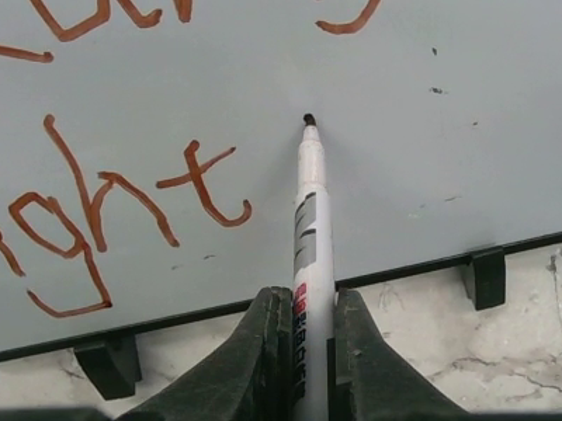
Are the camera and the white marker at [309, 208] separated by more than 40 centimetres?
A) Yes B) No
B
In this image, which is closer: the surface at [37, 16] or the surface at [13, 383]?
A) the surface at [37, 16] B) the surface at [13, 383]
A
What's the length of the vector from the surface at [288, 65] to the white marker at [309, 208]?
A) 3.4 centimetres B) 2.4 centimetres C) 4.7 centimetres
C
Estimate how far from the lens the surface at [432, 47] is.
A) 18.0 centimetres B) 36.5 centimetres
A
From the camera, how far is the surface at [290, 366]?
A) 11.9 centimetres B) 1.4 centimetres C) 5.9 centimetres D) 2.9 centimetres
A
